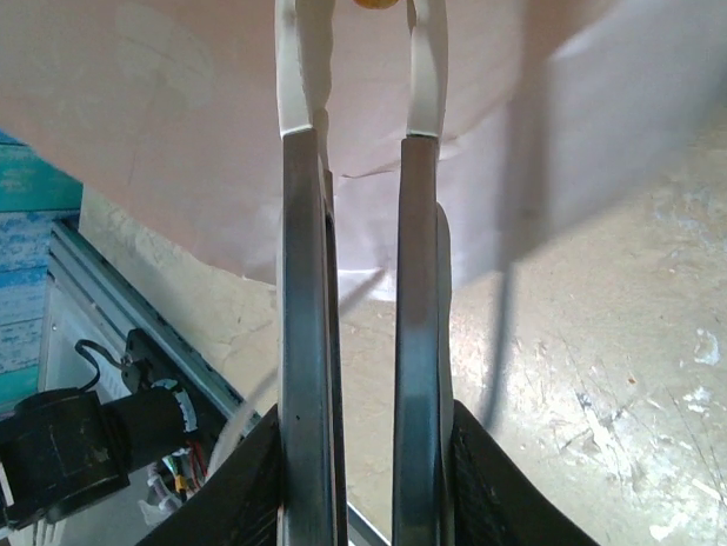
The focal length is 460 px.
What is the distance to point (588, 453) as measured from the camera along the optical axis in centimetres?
22.2

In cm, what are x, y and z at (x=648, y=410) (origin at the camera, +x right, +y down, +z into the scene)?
(12.7, 6.1, 20.4)

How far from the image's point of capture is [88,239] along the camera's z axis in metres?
0.51

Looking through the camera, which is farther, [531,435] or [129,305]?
[129,305]

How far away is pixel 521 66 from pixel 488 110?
0.079 ft

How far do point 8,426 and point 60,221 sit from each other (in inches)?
13.33

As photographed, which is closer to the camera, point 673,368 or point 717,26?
point 717,26

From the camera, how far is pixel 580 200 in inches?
8.26

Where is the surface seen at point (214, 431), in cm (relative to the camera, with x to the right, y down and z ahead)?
(-12.9, 13.7, 39.9)

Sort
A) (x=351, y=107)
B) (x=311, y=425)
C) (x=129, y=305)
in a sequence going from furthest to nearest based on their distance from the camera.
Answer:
(x=129, y=305)
(x=351, y=107)
(x=311, y=425)

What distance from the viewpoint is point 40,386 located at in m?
0.66

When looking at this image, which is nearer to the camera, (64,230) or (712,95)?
(712,95)

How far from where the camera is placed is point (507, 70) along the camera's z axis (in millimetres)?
221

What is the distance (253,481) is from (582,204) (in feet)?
0.64

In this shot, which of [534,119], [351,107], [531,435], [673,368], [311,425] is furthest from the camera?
[351,107]

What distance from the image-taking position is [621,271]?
8.01 inches

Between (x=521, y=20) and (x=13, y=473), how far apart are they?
0.40 metres

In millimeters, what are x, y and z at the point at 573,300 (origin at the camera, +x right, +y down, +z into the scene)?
(99, 13, 217)

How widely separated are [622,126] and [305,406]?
0.623 ft

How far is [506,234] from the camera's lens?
23.3cm

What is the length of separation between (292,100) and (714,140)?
0.577ft

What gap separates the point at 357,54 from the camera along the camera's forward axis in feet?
0.84

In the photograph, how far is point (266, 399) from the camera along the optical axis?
359 mm
